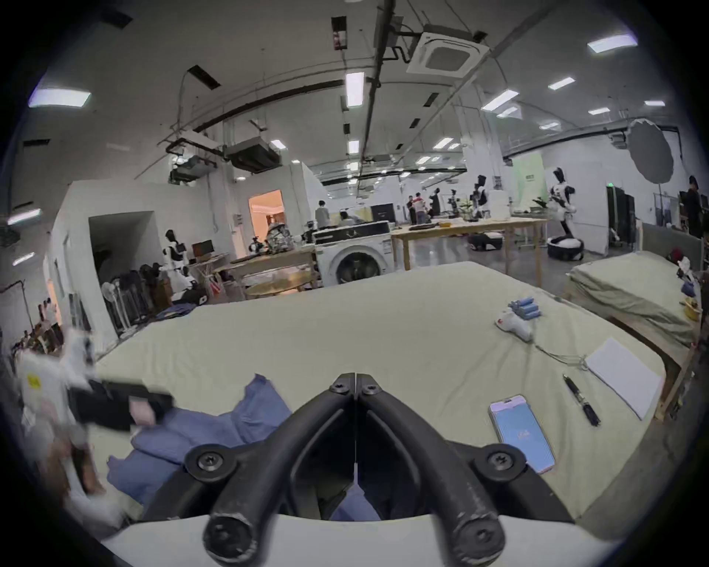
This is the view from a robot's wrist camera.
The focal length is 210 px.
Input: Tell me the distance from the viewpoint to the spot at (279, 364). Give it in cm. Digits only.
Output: 50.8
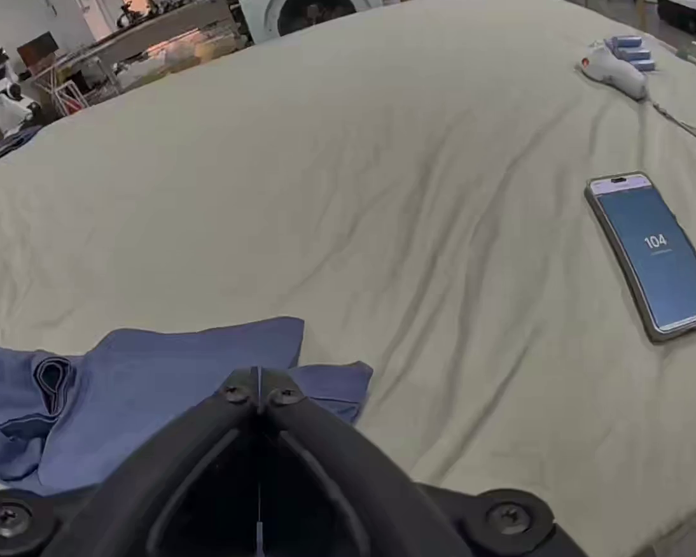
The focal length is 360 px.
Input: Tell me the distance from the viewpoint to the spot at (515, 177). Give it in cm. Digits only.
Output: 31.1
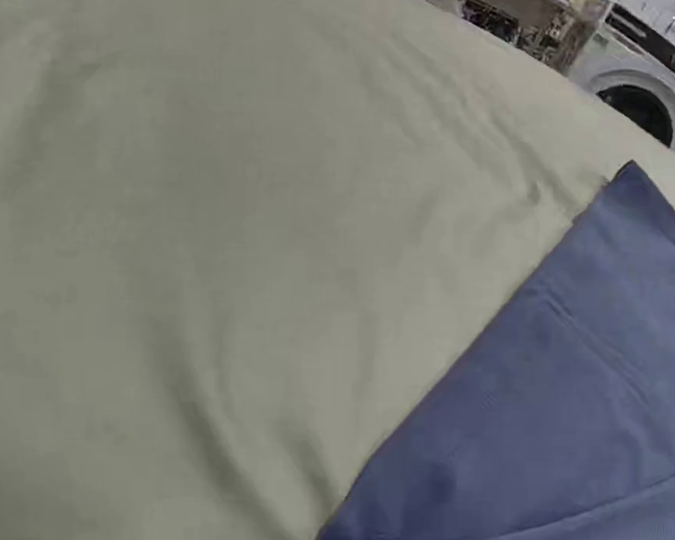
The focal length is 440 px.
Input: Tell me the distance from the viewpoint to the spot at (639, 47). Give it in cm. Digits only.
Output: 114.4
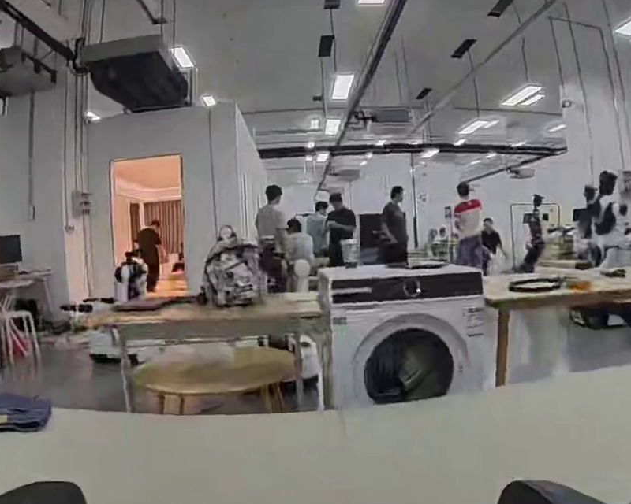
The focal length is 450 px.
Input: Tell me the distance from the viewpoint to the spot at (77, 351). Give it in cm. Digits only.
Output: 405.2
